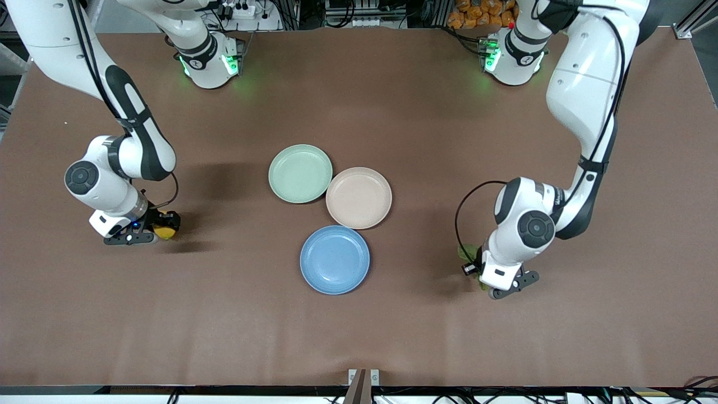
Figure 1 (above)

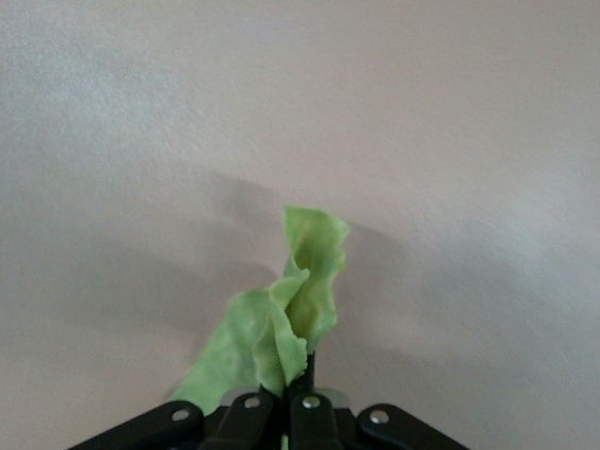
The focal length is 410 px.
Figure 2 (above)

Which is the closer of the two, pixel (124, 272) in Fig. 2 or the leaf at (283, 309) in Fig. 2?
leaf at (283, 309) in Fig. 2

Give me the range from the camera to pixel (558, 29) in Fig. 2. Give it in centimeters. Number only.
18.7

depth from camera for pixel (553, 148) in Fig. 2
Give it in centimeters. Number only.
19.3

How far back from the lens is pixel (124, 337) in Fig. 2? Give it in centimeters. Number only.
20.0

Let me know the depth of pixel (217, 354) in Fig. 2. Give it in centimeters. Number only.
16.7

